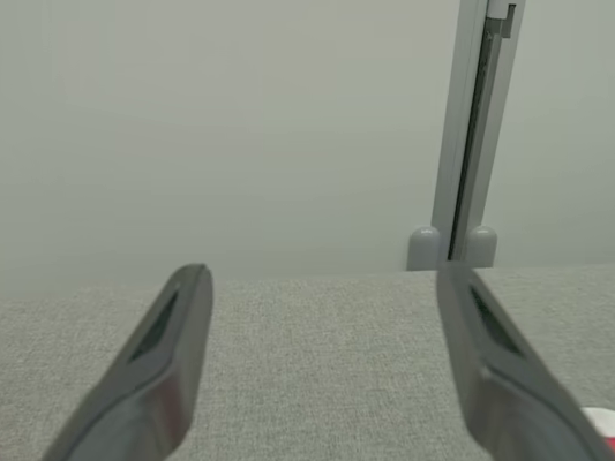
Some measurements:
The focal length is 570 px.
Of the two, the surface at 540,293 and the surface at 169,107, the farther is the surface at 169,107.
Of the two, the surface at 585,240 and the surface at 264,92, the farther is the surface at 585,240.
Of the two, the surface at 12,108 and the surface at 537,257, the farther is the surface at 537,257.
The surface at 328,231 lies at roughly 27 inches from the camera.
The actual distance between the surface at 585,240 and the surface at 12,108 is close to 28 inches.
